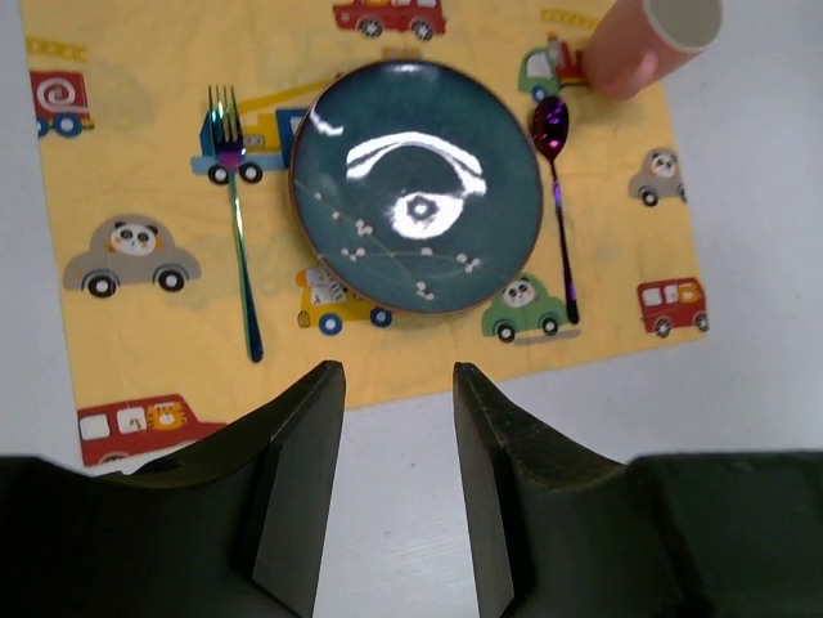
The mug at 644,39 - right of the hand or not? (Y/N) Y
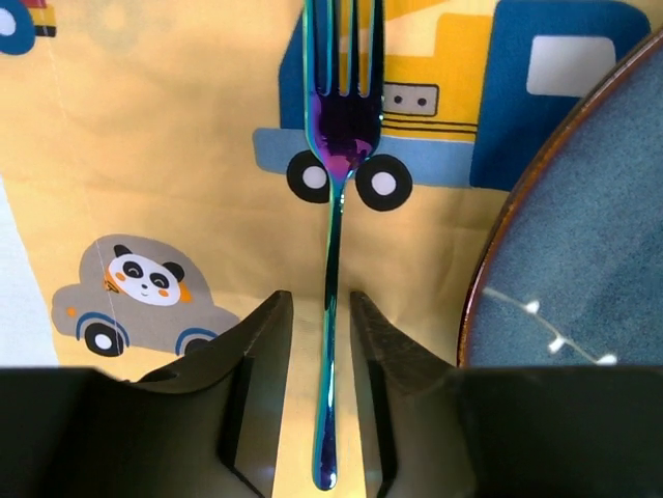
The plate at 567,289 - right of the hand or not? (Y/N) Y
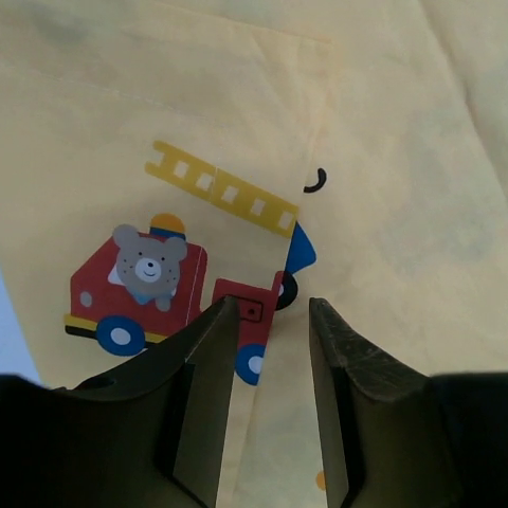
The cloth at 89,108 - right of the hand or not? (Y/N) N
